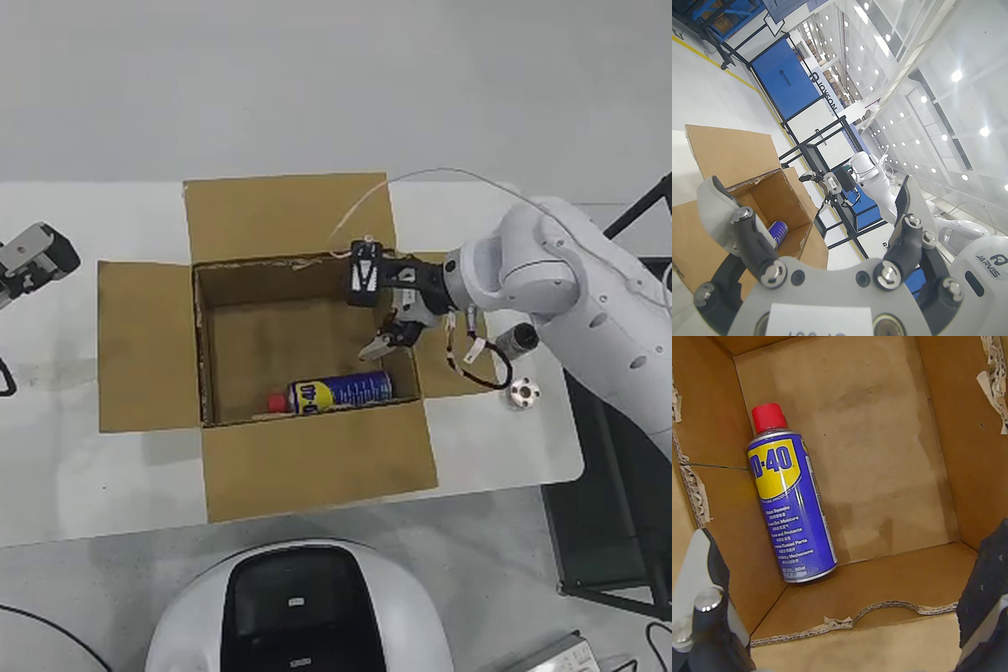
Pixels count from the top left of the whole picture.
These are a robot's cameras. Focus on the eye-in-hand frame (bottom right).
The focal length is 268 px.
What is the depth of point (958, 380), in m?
0.219
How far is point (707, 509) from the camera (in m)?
0.195
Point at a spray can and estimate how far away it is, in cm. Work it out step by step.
Pixel: (791, 505)
Edge pixels: (764, 404), (812, 581)
Size in pixels = √((812 - 764)² + (581 - 404)²) = 183 px
Real size ≈ 19.3 cm
Distance = focal length · real size / size in pixels = 268 · 19.3 / 183 = 28.3 cm
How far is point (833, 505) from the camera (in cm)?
33.4
